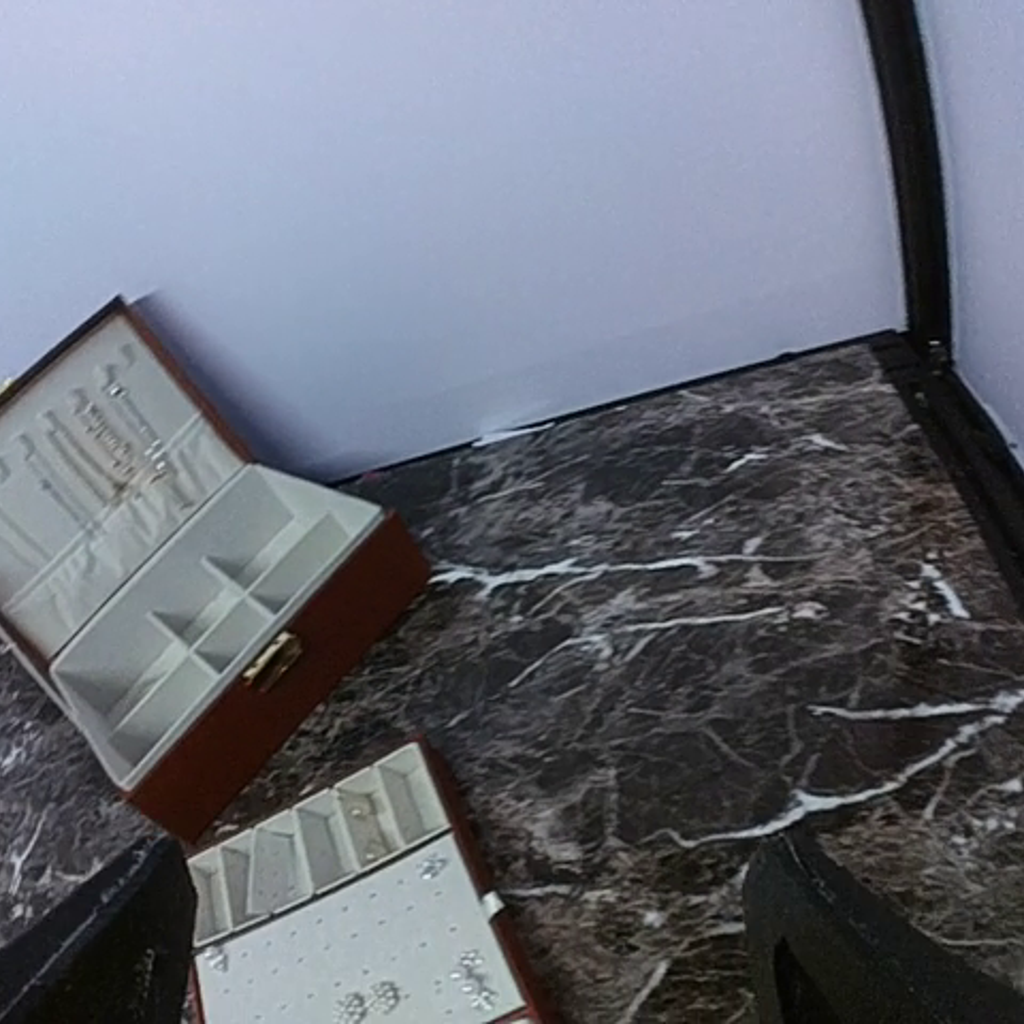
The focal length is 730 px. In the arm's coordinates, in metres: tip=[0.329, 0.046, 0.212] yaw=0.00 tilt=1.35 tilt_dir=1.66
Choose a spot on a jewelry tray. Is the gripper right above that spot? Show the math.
Jewelry tray: at (350, 907)
Going straight down, the gripper lands: below the image
Offset right in the image ≈ -0.131 m
Offset up in the image ≈ 0.076 m
Image right, in the arm's axes = (cos(yaw), sin(yaw)) = (cos(0.00), sin(0.00)) = (1.000, 0.000)
Image up, in the arm's axes = (-sin(yaw), cos(yaw)) = (0.000, 1.000)
Move = offset right × image right + offset up × image up = -0.131 × (1.000, 0.000) + 0.076 × (0.000, 1.000) = (-0.131, 0.076) m
Target = tip + move = (0.329, 0.046) + (-0.131, 0.076) = (0.198, 0.122) m
Distance to move = √((-0.131)² + 0.076²) = 0.151 m
Lined up (within 0.02 m)? 0.151 ≥ 0.02, so no
